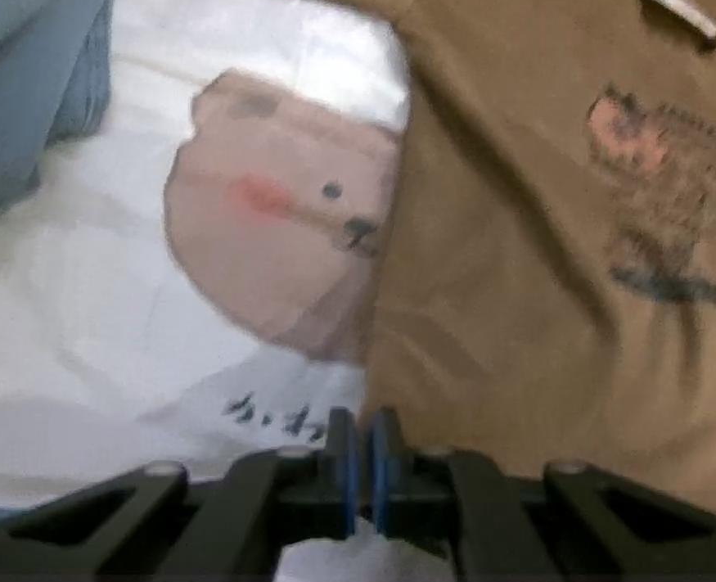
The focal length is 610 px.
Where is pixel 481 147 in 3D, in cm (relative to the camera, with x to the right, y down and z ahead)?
(8.0, -9.3, 37.7)

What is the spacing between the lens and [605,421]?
0.326 meters

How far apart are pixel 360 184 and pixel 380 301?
0.245 feet

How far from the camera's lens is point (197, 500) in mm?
86

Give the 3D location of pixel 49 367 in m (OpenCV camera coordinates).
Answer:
(-0.146, 0.037, 0.257)

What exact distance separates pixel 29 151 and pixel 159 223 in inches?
3.15

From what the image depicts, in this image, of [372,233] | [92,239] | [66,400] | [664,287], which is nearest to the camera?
[66,400]

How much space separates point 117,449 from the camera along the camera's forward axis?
9.99 inches

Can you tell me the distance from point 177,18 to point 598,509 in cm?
38.3

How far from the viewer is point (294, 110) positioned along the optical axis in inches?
13.99

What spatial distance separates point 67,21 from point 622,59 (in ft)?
1.514

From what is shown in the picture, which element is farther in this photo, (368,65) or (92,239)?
(368,65)

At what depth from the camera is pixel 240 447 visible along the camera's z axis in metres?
0.272

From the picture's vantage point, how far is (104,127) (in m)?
0.312

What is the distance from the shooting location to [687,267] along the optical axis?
40.0 centimetres

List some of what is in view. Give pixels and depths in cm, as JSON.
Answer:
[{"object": "brown short-sleeved cotton T-shirt", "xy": [592, 212], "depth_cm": 37.7}]

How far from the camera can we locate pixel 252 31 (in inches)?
14.48

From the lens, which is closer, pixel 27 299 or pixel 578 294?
pixel 27 299
